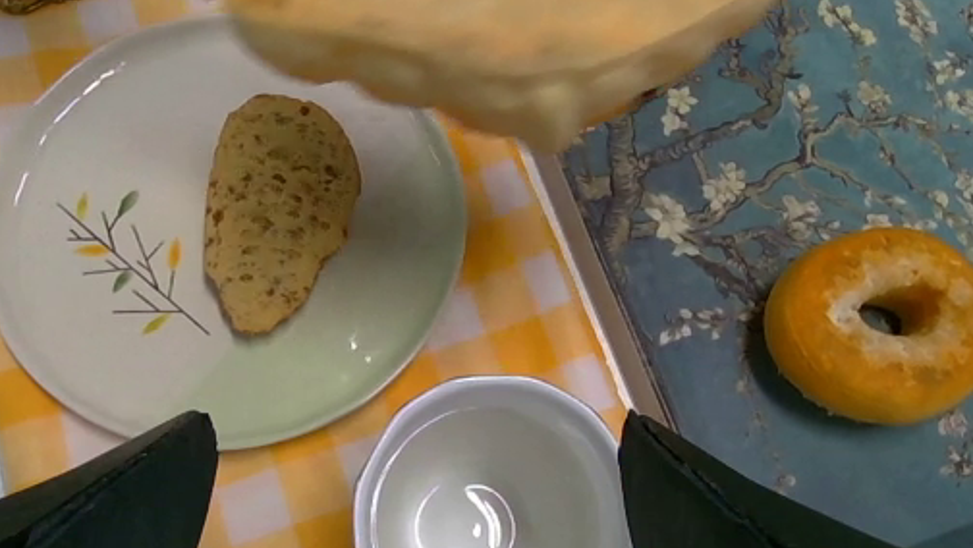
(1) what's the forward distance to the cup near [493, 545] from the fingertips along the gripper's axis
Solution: The cup near [493, 545]: 1.7 in.
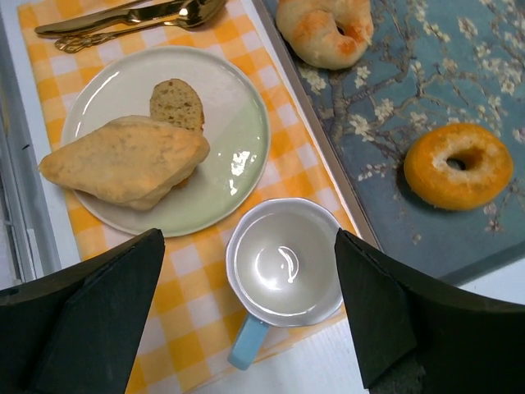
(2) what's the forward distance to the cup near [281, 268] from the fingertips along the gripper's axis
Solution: The cup near [281, 268]: 2.2 in.
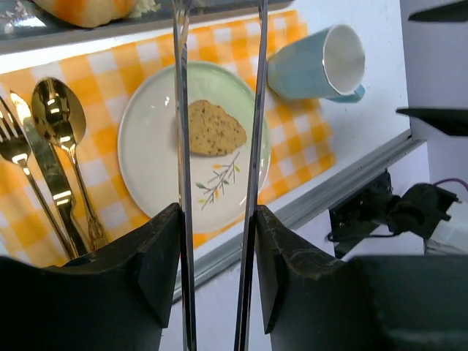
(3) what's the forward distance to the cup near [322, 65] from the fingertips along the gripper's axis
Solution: The cup near [322, 65]: 8.6 in.
